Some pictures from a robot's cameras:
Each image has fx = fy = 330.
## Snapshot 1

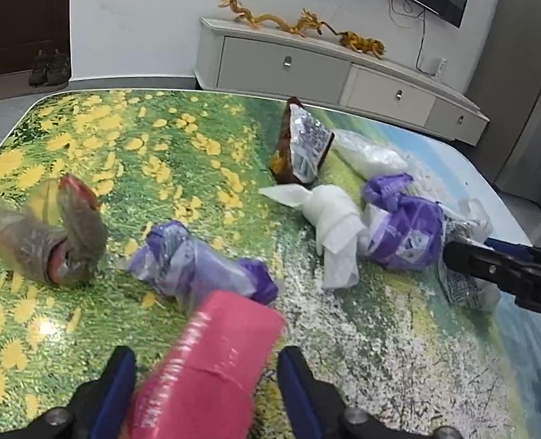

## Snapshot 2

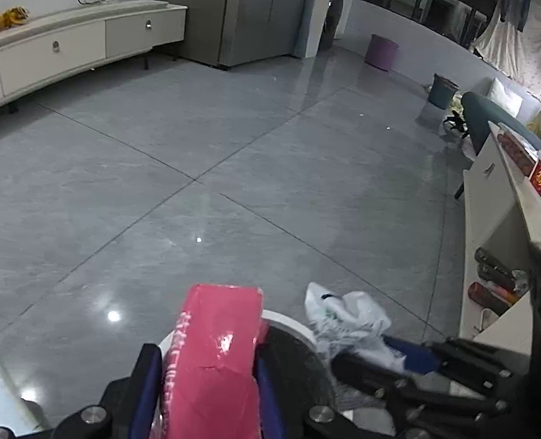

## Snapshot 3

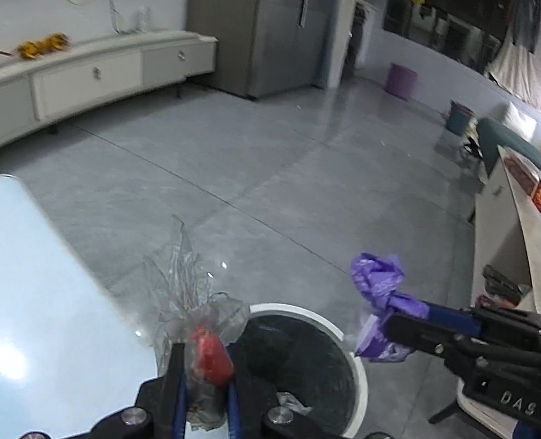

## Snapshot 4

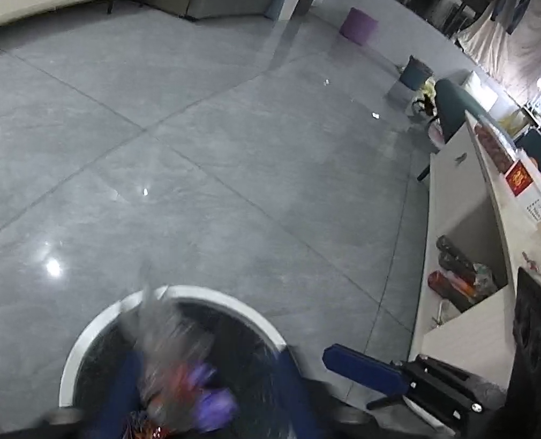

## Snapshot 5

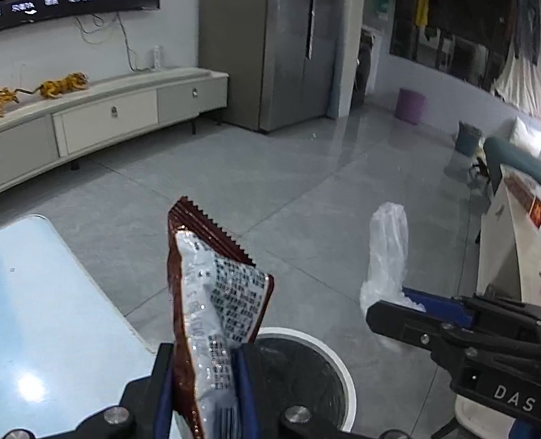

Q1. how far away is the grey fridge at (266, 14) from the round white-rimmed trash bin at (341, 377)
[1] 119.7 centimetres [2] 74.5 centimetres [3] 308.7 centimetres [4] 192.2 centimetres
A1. 4

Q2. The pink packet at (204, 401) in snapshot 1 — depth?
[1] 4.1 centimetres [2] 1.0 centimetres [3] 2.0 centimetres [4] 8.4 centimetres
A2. 4

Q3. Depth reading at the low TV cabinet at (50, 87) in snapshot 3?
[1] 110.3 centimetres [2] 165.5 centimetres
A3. 1

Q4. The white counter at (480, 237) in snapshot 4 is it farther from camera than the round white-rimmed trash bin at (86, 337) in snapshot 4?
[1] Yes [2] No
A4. 1

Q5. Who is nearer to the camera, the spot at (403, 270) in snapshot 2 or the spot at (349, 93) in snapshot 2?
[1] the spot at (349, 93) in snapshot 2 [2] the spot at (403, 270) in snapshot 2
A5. 2

